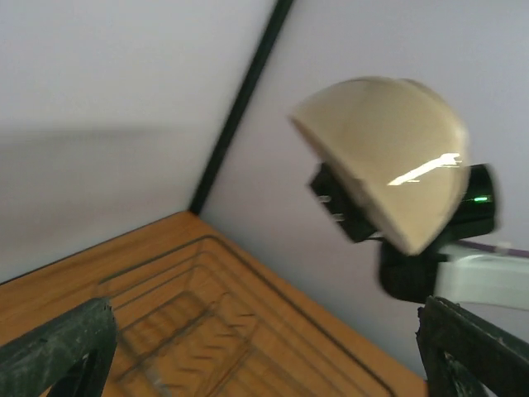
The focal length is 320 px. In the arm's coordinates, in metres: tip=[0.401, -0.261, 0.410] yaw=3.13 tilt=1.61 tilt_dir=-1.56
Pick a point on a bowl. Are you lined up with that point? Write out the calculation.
Bowl: at (383, 156)
Spot straight below the gripper: below the picture
Offset right in the picture ~ 0.049 m
Offset up in the picture ~ 0.098 m
Picture right, in the arm's axes = (cos(yaw), sin(yaw)) = (cos(3.13), sin(3.13)) = (-1.000, 0.012)
Picture up, in the arm's axes = (-sin(yaw), cos(yaw)) = (-0.012, -1.000)
Move = offset right * picture right + offset up * picture up = 0.049 * (-1.000, 0.012) + 0.098 * (-0.012, -1.000) = (-0.050, -0.097) m
New position = tip + move = (0.401, -0.261) + (-0.050, -0.097) = (0.351, -0.358) m
Distance to move = sqrt((-0.050)**2 + (-0.097)**2) = 0.109 m
Lined up (within 0.02 m)? 0.109 >= 0.02, so no
